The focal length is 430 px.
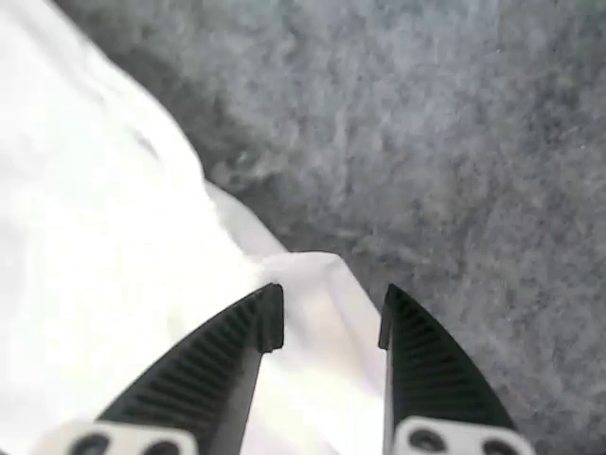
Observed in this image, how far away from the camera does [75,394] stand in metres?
0.162

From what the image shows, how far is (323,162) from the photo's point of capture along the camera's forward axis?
5.48 inches

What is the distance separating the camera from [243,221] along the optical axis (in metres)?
0.139

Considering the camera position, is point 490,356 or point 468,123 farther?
point 490,356

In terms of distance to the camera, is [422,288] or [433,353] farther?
[422,288]

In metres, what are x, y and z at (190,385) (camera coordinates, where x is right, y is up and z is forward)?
(-0.025, -0.033, 0.089)

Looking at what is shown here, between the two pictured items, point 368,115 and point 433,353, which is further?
point 368,115

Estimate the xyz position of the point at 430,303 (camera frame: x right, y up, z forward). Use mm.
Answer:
(44, -28, 156)

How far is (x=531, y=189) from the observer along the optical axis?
14.4cm

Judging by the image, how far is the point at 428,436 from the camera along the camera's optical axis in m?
0.074

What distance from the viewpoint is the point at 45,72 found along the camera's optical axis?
128 millimetres

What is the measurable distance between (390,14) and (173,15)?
63mm

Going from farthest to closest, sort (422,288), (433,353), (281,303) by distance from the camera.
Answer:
(422,288) → (281,303) → (433,353)

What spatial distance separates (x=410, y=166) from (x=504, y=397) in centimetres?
10.3

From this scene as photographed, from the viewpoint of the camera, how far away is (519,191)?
0.144m

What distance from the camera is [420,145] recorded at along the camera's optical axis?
0.138 meters

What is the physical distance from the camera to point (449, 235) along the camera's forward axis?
14.8 cm

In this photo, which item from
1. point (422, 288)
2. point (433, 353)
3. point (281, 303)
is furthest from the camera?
point (422, 288)

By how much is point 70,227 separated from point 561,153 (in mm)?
162

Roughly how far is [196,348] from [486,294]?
0.107m

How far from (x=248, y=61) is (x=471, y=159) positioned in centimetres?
7.7

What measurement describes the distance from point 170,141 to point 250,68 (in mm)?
33

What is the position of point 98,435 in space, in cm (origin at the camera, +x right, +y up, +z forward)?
(-3.6, -3.5, 7.2)
